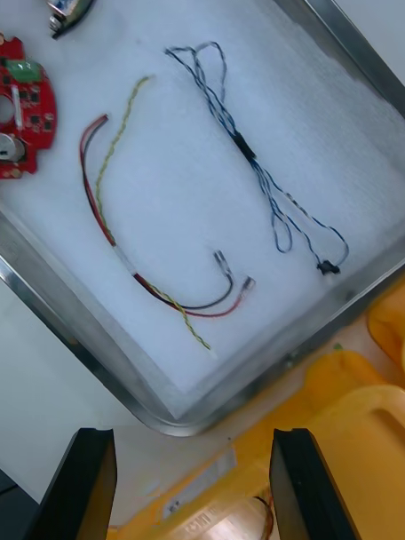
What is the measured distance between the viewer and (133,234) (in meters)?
0.245

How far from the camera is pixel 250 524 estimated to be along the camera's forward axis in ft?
0.937

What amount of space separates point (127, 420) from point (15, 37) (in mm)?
286

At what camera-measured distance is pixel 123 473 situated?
292mm

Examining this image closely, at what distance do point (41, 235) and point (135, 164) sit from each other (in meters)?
0.086

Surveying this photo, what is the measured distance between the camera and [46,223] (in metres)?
0.248

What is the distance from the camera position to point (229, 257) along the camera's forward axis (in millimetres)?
243

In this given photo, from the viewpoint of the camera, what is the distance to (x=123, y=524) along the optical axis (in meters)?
0.298

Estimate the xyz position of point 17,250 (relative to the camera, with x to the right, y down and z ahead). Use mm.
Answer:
(-129, -14, 241)

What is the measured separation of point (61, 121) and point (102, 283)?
0.378ft

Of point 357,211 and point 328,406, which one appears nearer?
point 328,406

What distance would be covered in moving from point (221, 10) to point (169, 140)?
0.086 m

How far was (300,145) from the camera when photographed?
0.747 ft

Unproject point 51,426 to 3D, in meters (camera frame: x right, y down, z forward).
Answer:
(-0.126, 0.131, 0.288)

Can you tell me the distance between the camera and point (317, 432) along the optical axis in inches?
7.79

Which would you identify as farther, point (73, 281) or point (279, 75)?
point (73, 281)

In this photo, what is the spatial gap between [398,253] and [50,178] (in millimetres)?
236

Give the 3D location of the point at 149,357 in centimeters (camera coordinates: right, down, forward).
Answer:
(-3.9, 6.5, 26.0)

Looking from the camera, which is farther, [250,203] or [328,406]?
[250,203]

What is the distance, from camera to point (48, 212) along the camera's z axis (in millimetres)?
246

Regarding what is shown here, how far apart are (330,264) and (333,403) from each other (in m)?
0.089
